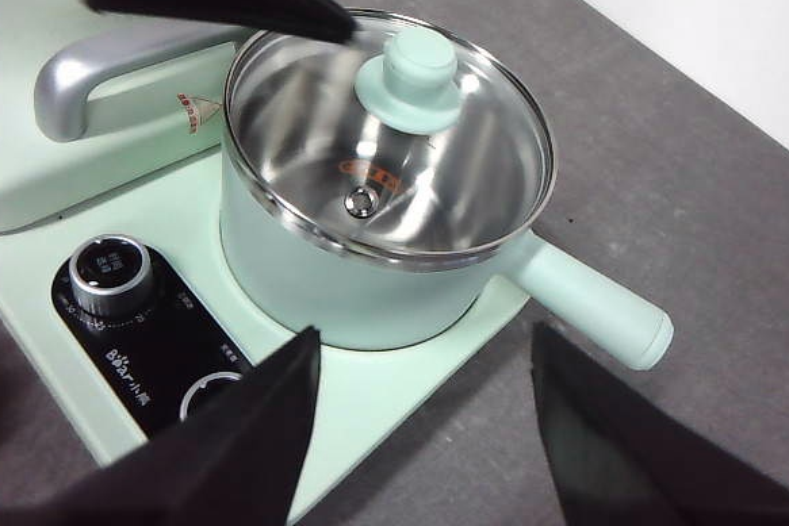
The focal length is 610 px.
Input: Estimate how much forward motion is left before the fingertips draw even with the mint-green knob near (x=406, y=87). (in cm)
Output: 15.5
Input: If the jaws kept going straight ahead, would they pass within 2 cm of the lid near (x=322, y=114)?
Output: no
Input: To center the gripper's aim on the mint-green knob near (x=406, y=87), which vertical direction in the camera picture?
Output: up
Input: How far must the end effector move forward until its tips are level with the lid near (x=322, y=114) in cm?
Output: 19.3
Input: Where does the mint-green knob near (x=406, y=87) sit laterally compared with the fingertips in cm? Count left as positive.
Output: +0.8
